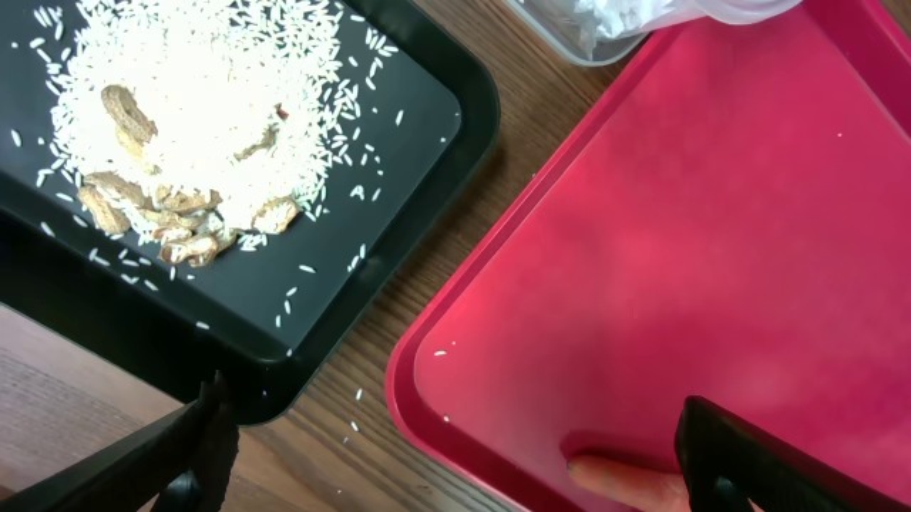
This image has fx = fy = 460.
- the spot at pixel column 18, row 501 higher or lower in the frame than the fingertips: Lower
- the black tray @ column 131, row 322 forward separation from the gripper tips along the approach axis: 104 mm
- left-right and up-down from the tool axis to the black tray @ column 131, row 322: Left 148 mm and down 47 mm
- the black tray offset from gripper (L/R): Left 148 mm
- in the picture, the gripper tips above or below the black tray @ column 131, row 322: Below
